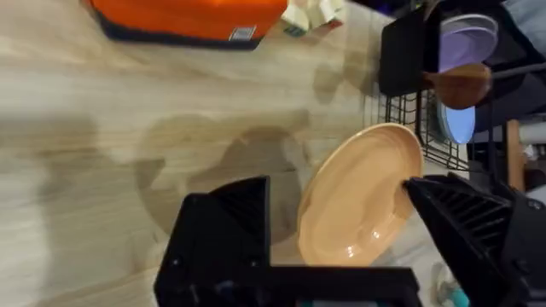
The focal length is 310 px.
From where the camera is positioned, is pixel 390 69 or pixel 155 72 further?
pixel 390 69

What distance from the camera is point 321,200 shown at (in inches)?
11.82

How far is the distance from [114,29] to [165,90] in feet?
0.273

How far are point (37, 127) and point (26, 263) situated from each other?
0.128m

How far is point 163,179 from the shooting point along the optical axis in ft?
1.224

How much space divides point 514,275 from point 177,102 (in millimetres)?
359

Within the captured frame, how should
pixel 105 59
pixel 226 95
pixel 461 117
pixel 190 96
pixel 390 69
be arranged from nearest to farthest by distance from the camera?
pixel 105 59, pixel 190 96, pixel 226 95, pixel 390 69, pixel 461 117

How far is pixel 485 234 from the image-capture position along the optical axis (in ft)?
0.452

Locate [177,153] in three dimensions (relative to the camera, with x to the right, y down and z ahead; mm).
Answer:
(-115, -5, 385)

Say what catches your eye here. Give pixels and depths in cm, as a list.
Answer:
- purple plate (465, 38): 66.8 cm

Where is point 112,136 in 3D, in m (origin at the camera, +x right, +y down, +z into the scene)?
(-0.173, -0.022, 0.340)

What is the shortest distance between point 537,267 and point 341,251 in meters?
0.237

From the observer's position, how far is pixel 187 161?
39.3cm

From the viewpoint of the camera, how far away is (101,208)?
0.331 m

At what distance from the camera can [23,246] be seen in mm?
290

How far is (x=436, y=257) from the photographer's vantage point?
78.2 centimetres

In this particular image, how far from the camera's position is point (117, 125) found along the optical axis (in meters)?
0.344

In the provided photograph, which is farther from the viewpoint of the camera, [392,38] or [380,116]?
[380,116]
